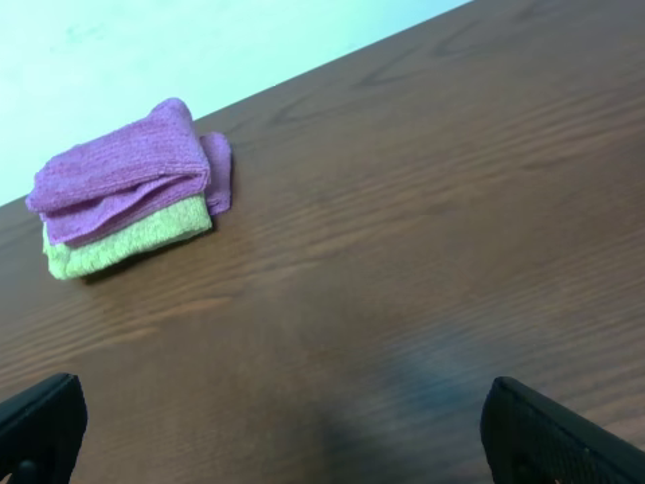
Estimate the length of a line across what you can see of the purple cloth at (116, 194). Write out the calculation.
Physical span ≈ 19.7 cm
Edge pixels: (47, 229), (227, 139)
Apparent span = √((227 − 47)² + (229 − 139)²) = 201 px
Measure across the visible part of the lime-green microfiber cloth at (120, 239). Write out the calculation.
Physical span ≈ 14.1 cm
Edge pixels: (47, 255), (210, 220)
Apparent span = √((210 − 47)² + (255 − 220)²) = 167 px
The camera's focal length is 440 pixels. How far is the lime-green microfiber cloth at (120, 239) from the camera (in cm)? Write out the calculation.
Depth = focal length × physical span ÷ apparent span = 440 × 14.1 ÷ 167 = 37.1 cm
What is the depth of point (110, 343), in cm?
34.1
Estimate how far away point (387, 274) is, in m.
0.297
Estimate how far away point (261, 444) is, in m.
0.242
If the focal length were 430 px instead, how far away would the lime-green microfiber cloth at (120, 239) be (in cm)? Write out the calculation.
Depth = focal length × physical span ÷ apparent span = 430 × 14.1 ÷ 167 = 36.3 cm
